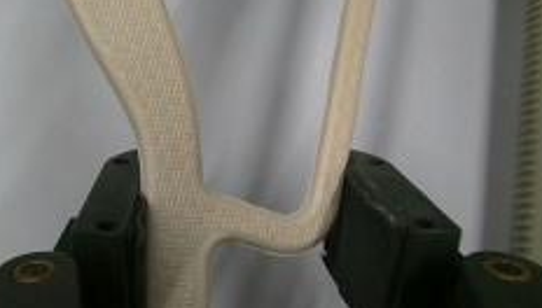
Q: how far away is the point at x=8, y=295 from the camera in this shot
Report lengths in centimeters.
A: 6.1cm
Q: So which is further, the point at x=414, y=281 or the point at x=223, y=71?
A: the point at x=223, y=71
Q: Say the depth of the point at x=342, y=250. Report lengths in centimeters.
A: 9.5cm
